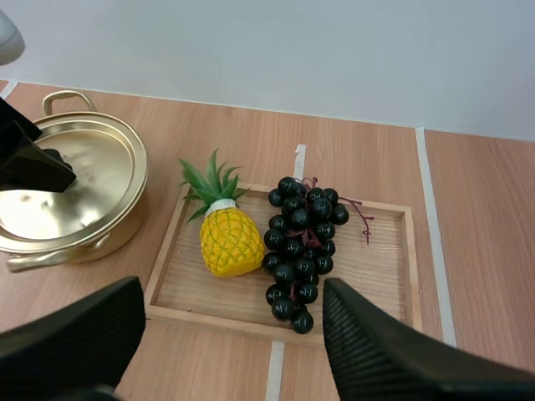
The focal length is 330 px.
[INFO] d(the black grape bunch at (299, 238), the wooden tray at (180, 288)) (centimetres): 13.0
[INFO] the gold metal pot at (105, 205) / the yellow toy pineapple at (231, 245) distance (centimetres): 12.7
